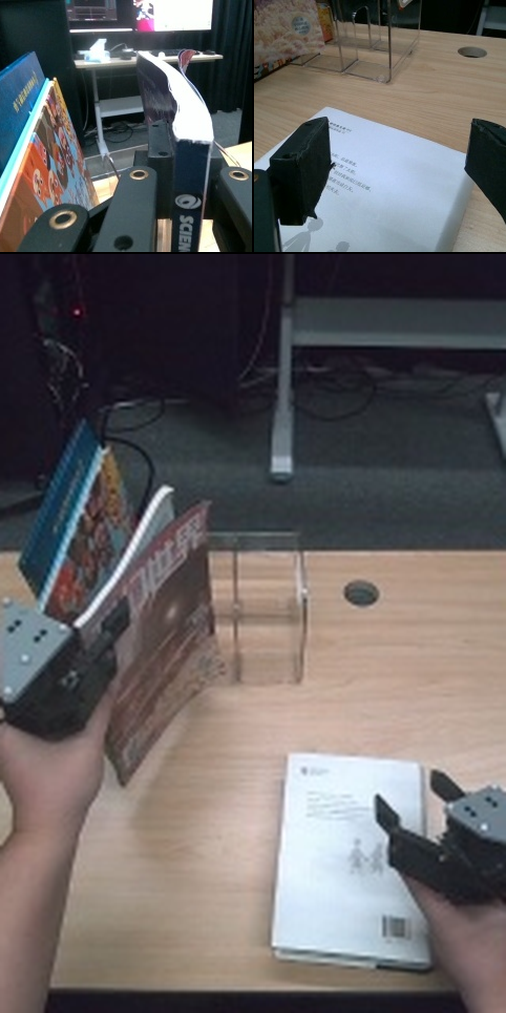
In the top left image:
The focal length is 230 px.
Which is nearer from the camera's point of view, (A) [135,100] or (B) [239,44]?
(A) [135,100]

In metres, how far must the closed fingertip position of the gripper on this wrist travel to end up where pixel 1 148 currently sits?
0.08

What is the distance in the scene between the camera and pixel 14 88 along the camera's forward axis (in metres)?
0.18

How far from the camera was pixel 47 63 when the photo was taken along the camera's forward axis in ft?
5.15

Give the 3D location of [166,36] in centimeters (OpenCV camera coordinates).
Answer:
(35.2, -77.8, 194.6)

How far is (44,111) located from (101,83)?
1806 millimetres

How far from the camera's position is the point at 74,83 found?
1546 millimetres

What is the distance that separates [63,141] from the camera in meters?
0.25

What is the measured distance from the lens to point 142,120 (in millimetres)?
2361

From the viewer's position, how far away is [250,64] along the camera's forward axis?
4.342 feet

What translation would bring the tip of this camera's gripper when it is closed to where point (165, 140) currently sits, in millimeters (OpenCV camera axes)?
(-7, -2, -20)

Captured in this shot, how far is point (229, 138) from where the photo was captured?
1990 mm

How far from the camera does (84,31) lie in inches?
64.35

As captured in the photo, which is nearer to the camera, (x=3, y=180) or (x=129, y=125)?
(x=3, y=180)

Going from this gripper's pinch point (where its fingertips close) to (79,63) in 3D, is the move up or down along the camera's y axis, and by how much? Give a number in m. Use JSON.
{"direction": "up", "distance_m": 0.379}

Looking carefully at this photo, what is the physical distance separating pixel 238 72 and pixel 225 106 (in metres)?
0.40

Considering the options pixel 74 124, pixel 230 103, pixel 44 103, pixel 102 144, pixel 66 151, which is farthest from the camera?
pixel 230 103

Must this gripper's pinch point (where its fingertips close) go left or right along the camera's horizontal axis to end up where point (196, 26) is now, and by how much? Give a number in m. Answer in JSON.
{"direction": "right", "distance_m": 0.542}

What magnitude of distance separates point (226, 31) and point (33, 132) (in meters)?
2.49

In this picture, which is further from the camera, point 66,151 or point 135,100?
point 135,100

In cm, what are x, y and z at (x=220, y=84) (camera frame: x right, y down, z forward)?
(102.4, -45.2, 238.2)

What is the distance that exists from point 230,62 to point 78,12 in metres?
1.64

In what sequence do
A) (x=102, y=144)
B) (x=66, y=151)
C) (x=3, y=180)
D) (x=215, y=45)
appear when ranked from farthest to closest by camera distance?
(x=215, y=45)
(x=102, y=144)
(x=66, y=151)
(x=3, y=180)

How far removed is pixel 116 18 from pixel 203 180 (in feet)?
5.95

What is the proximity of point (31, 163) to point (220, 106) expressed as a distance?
2.70m

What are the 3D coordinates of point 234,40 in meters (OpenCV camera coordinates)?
(1.139, -0.900, 2.270)

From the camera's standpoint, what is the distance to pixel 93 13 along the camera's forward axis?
1.63 meters
